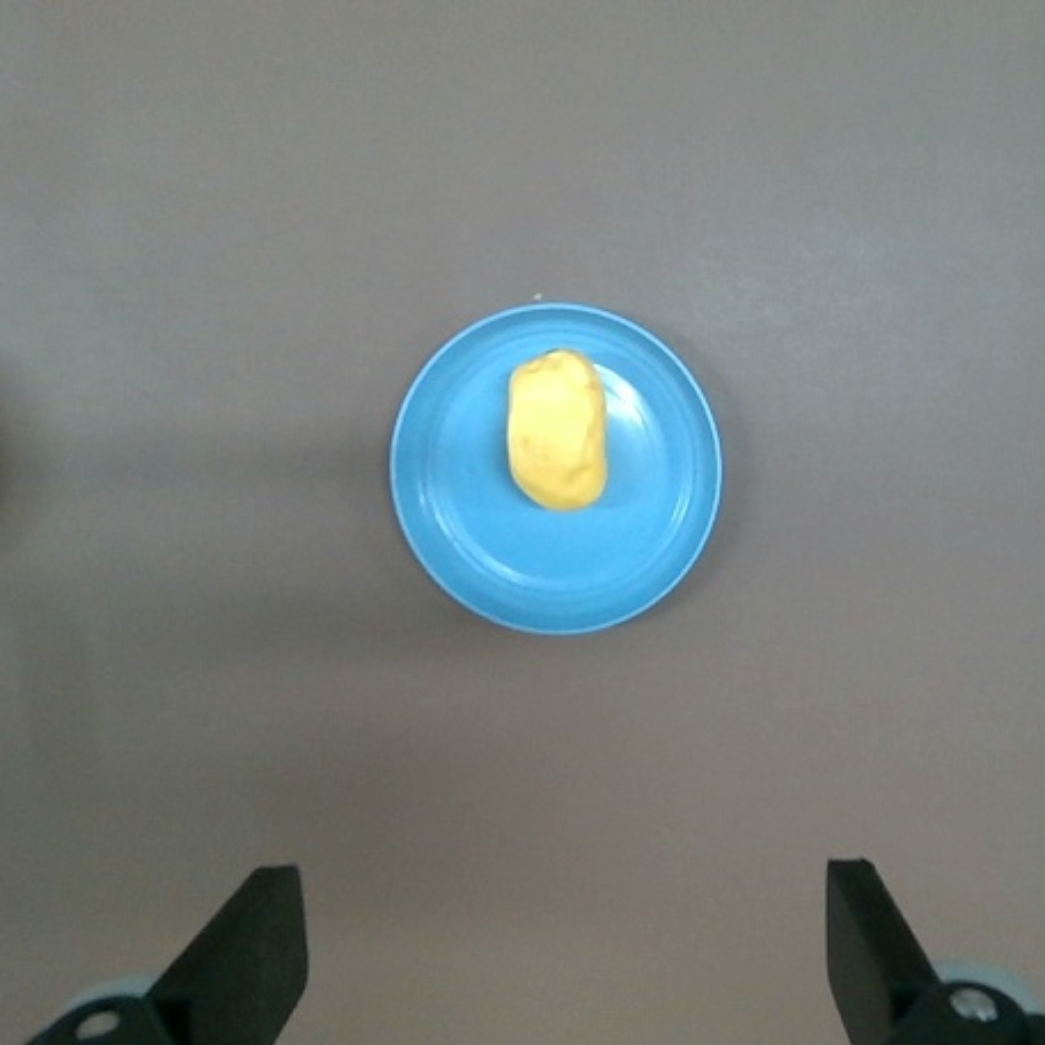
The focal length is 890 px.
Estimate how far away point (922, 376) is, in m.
0.534
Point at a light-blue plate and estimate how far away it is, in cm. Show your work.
Pixel: (539, 571)
Edges: (556, 303), (556, 633)
Apparent size = 633 − 303 = 330 px
Real size ≈ 19.9 cm
Distance = focal length × real size / apparent size = 890 × 19.9 / 330 = 53.7 cm
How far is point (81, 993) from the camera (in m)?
0.629
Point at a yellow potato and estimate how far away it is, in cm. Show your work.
Pixel: (555, 395)
Edges: (556, 351), (556, 509)
Apparent size = 509 − 351 = 158 px
Real size ≈ 8.9 cm
Distance = focal length × real size / apparent size = 890 × 8.9 / 158 = 50.1 cm
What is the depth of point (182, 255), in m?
0.529
